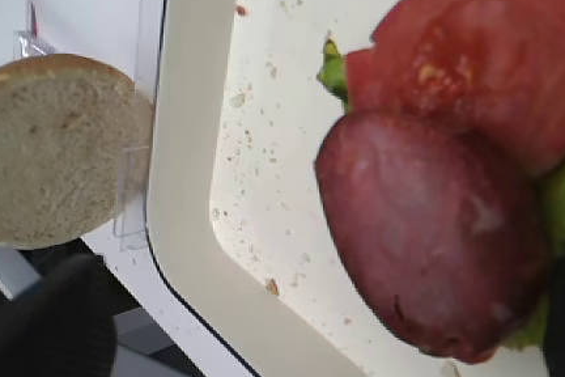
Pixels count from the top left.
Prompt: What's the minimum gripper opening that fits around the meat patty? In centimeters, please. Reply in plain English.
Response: roughly 5.8 centimeters

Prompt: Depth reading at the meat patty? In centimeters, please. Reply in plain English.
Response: Maybe 13.0 centimeters.

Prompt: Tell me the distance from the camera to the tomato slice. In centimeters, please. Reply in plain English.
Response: I'd estimate 13.0 centimeters.

